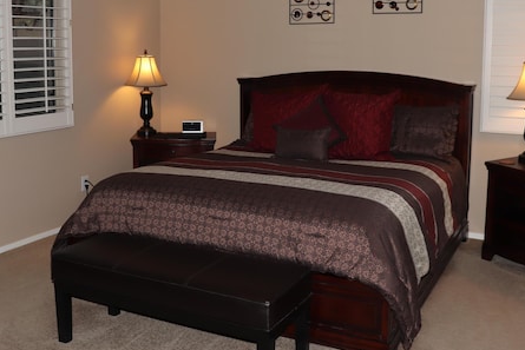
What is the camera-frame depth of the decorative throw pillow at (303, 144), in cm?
416.8
